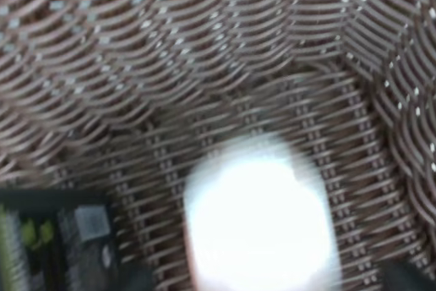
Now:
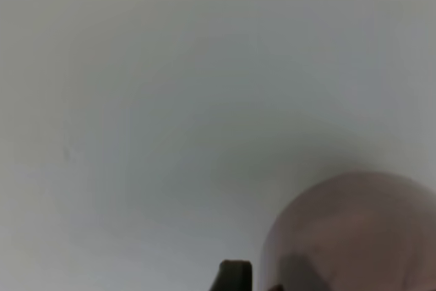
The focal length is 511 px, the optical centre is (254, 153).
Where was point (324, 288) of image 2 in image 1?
on the gripper
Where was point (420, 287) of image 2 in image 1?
out of view
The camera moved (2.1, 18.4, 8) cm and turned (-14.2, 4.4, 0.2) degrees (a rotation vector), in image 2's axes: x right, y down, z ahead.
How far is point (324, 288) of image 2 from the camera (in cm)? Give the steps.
Match in image 1: it moves with the camera, so can't triangulate
Depth by eye ≈ 10.3 cm
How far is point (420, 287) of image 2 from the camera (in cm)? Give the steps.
Match in image 1: out of view, so can't triangulate
Depth by eye ≈ 16.3 cm
